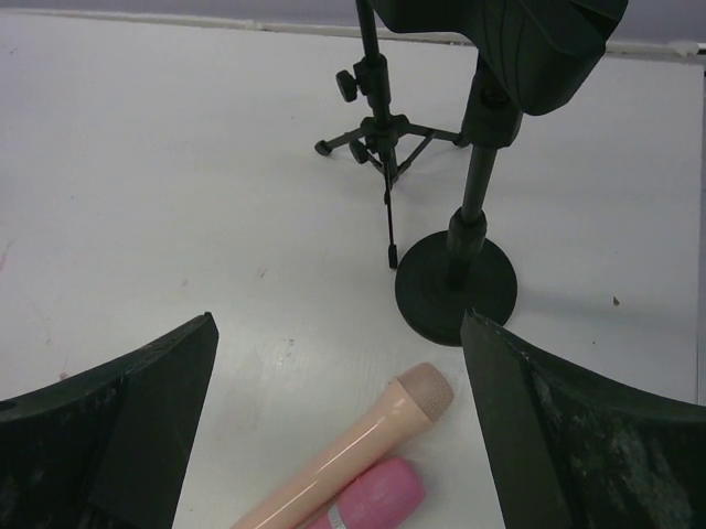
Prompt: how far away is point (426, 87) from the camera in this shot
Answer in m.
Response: 0.489 meters

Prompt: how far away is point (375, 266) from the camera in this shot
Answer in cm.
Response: 42.5 centimeters

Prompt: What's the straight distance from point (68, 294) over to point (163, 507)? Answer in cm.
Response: 44.9 centimeters

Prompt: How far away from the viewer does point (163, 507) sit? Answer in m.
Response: 0.107 meters

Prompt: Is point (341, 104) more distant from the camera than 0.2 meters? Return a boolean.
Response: true

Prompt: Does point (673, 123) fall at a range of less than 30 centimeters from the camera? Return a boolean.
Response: false

